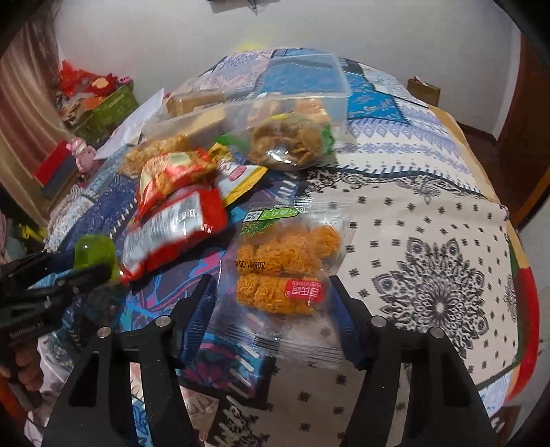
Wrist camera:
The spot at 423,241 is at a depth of thirteen centimetres.
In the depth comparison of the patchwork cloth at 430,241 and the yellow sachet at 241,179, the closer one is the patchwork cloth.
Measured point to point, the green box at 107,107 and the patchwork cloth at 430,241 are one hundred seventy-seven centimetres apart.
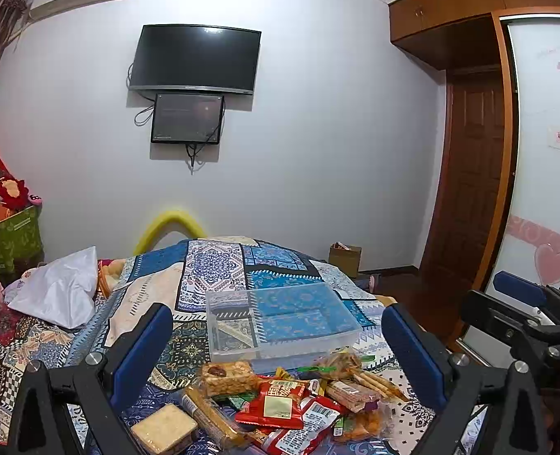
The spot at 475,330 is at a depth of ninety-nine centimetres.
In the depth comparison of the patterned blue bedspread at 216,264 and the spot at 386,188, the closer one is the patterned blue bedspread at 216,264.
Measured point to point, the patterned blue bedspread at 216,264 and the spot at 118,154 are one hundred nine centimetres apart.
